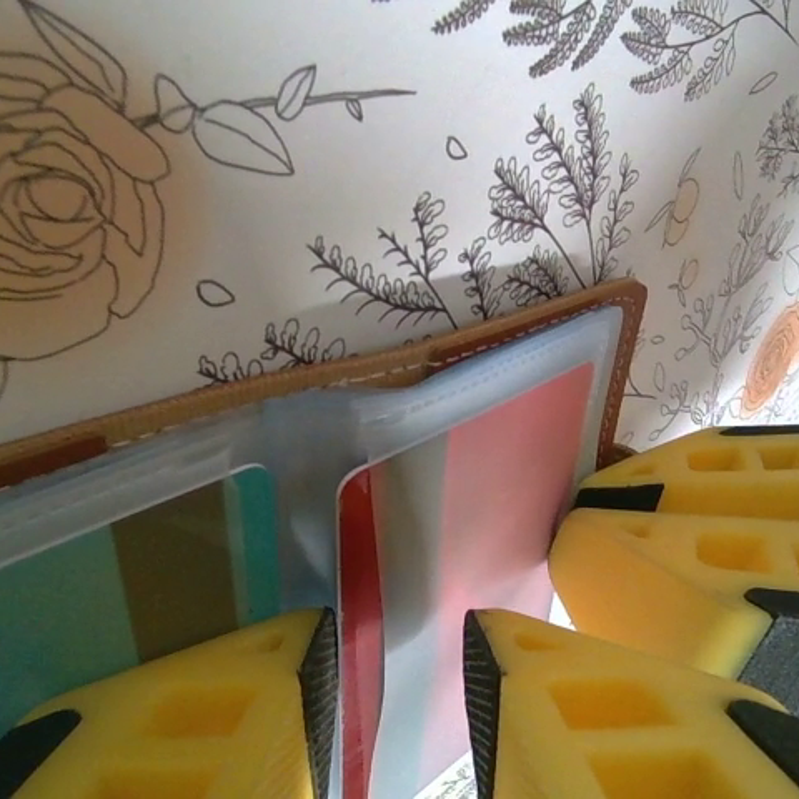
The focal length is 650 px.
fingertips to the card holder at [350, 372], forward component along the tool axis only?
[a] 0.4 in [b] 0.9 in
a
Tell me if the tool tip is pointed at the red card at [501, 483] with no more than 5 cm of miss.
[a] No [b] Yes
b
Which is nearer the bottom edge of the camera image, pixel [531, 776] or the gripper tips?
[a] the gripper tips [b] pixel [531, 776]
b
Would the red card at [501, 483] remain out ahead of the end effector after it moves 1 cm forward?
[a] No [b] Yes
b
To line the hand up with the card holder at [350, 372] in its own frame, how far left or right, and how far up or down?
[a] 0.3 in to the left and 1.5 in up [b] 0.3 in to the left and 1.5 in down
a
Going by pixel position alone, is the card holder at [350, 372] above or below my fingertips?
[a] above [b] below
a
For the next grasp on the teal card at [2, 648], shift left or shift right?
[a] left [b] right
a
